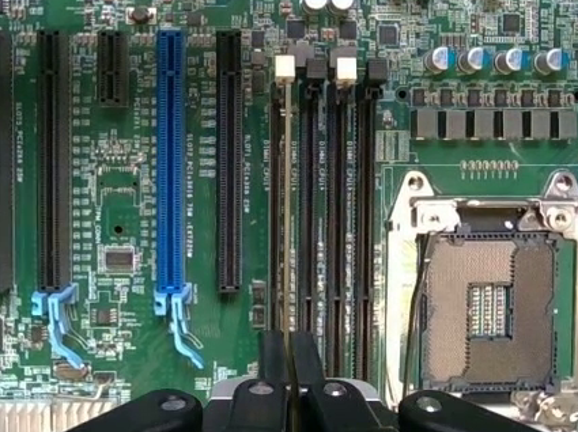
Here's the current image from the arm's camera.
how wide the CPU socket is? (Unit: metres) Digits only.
0.049
